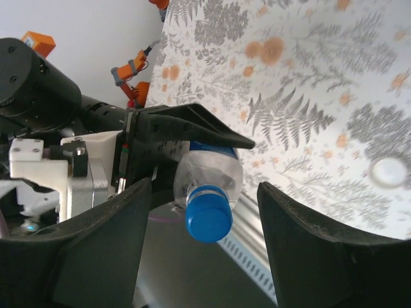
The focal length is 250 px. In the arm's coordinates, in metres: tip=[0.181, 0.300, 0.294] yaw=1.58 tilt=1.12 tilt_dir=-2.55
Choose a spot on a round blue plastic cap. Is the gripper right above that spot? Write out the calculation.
Round blue plastic cap: at (208, 217)
Going straight down, the gripper lands at: (361, 165)
Error right in the image ≈ -0.003 m
Error up in the image ≈ -0.021 m
Image right, in the arm's axes = (cos(yaw), sin(yaw)) = (cos(1.58), sin(1.58)) = (-0.009, 1.000)
Image up, in the arm's axes = (-sin(yaw), cos(yaw)) = (-1.000, -0.009)
Move = error right × image right + error up × image up = -0.003 × (-0.009, 1.000) + (-0.021) × (-1.000, -0.009) = (0.021, -0.003) m
New position = tip + move = (0.181, 0.300) + (0.021, -0.003) = (0.202, 0.297) m
Length of the move = √(0.021² + (-0.003)²) = 0.021 m
Lined up (within 0.02 m)? 0.021 ≥ 0.02, so no
